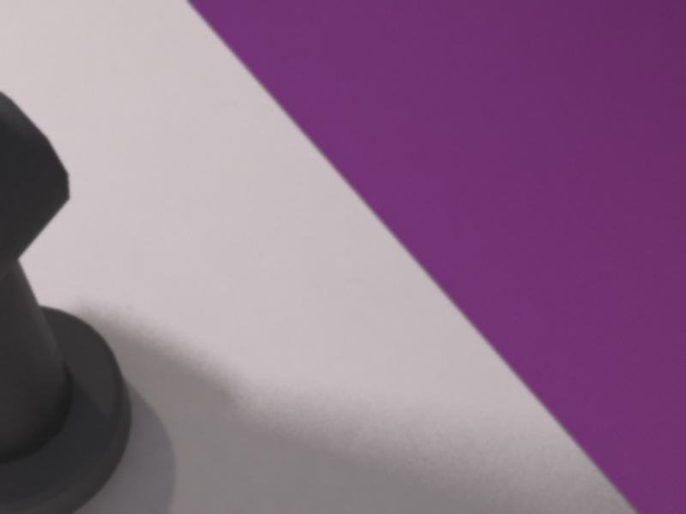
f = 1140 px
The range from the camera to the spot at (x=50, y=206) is 45.4 cm.
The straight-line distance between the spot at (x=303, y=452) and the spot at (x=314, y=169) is 18.7 cm.
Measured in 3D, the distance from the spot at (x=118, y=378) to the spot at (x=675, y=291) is 132.8 cm.
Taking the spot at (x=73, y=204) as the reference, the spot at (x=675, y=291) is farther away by 107.0 cm.
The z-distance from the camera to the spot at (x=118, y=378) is 59.0 cm.
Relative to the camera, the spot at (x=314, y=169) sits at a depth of 70.3 cm.
